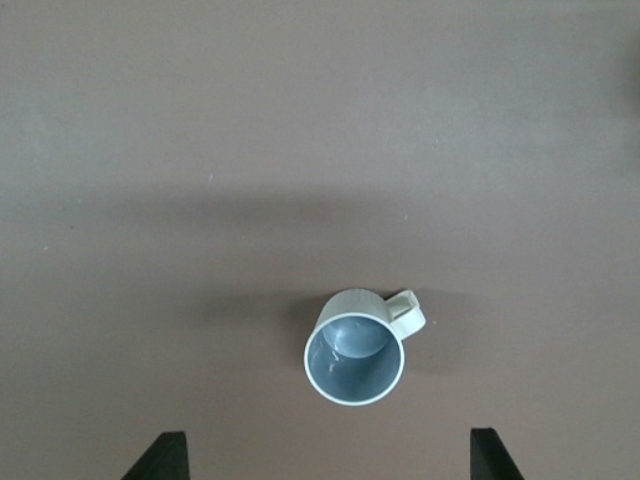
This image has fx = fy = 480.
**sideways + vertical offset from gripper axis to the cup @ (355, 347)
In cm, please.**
Right: 0.6 centimetres and down: 6.5 centimetres

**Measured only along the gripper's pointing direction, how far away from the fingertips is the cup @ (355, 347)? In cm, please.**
32.2 centimetres

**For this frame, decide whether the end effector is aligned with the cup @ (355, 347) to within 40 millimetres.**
No

